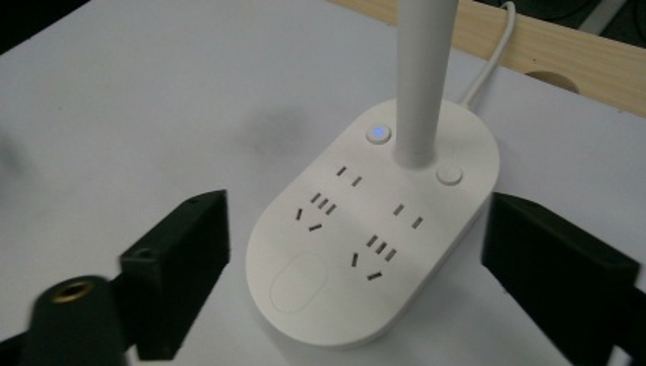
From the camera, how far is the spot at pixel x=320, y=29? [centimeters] approximately 33.1 centimeters
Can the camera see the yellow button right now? no
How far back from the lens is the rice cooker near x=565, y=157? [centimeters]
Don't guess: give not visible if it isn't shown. not visible
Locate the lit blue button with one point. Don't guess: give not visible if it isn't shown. x=377, y=136
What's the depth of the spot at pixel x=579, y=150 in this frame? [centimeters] approximately 21.7 centimeters
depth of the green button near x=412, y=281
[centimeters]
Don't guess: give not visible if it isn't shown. not visible
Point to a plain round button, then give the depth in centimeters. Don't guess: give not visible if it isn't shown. x=448, y=174, 19.1 centimeters
